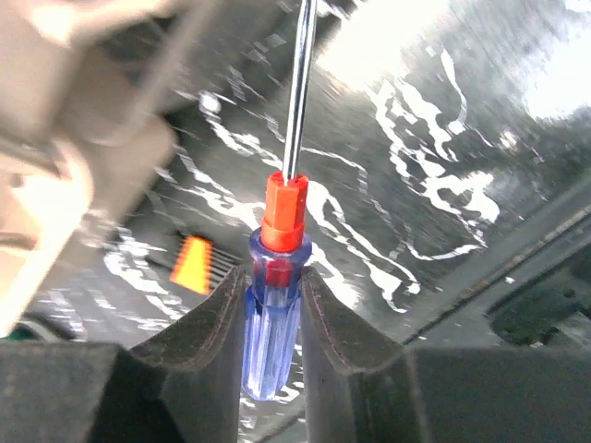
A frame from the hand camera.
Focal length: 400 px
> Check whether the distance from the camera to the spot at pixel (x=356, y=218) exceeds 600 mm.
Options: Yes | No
No
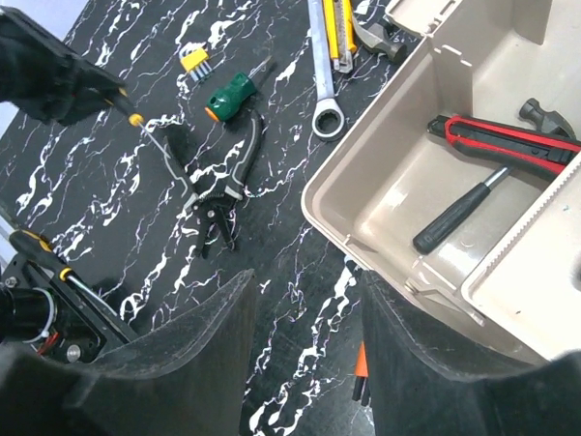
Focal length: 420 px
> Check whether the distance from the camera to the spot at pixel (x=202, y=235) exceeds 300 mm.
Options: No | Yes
Yes
